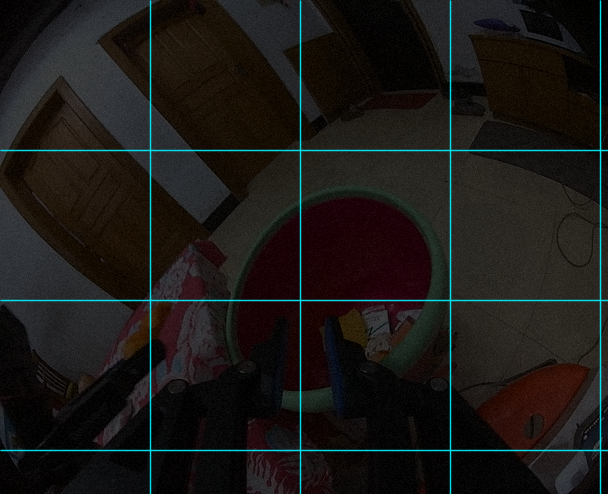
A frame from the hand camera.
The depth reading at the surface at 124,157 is 116.4 centimetres.
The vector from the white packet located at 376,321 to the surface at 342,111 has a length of 233.2 centimetres.
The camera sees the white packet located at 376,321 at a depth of 39.2 centimetres.
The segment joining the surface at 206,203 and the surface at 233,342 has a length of 173.6 centimetres.
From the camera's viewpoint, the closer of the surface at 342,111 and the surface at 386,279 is the surface at 386,279.
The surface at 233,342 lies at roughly 23.3 centimetres from the camera.
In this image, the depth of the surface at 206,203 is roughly 170.9 centimetres.
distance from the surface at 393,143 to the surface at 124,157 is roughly 185.2 centimetres
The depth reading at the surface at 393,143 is 125.9 centimetres.
